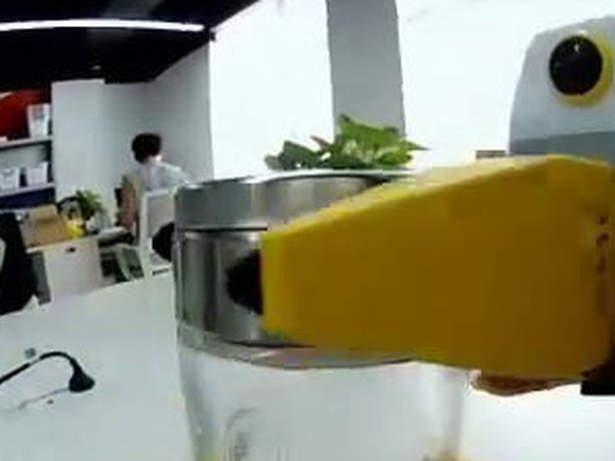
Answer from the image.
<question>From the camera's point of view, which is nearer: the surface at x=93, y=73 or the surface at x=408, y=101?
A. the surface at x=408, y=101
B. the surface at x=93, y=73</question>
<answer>A</answer>
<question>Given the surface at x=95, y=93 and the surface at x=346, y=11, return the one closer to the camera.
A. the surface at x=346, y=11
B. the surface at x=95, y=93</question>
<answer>A</answer>
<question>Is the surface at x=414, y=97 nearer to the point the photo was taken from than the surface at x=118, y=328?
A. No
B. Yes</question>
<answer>A</answer>
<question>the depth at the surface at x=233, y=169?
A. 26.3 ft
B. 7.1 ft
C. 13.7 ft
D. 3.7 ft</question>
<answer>C</answer>
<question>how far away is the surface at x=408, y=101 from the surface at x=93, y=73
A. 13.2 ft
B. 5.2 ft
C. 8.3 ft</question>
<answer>A</answer>
